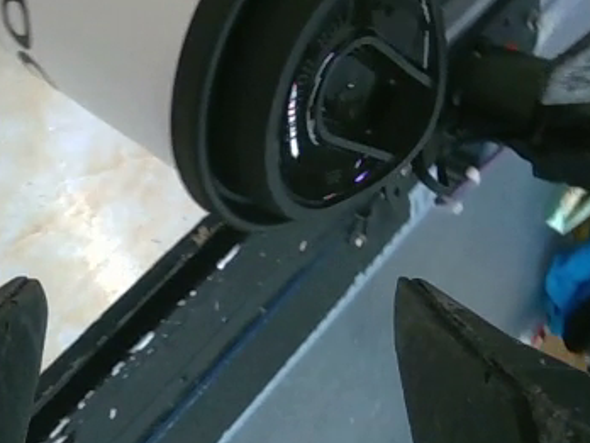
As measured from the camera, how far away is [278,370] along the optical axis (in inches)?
18.58

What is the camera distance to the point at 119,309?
0.341 meters

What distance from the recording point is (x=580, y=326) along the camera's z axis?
89.4cm

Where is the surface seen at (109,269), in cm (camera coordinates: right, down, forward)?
(-8.4, 2.1, 32.5)

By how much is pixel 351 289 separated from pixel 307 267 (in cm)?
6.3

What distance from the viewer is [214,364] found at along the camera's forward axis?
16.45 inches

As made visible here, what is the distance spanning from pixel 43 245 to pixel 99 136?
0.050 meters

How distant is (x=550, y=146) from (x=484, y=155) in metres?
0.141

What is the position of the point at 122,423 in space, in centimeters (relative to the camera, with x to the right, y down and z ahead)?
(-9.0, 10.4, 37.4)

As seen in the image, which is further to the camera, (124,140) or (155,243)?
(155,243)

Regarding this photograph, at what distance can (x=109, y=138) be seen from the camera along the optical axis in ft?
0.966

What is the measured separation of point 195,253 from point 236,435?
150mm

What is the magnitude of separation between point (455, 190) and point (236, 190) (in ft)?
1.398

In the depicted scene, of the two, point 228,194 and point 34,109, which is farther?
point 34,109

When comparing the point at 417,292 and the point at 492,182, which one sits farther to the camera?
the point at 492,182

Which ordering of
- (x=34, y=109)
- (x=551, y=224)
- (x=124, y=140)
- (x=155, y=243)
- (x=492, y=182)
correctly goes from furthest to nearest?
(x=551, y=224) > (x=492, y=182) > (x=155, y=243) > (x=124, y=140) > (x=34, y=109)

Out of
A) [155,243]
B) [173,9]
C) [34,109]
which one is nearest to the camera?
[173,9]

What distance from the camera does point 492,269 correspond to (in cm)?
72.5

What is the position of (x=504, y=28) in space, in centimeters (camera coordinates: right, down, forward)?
(14.4, -13.5, 52.5)

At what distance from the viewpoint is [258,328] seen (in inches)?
17.10

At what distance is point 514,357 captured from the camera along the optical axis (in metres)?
0.104

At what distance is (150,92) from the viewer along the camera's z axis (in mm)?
167
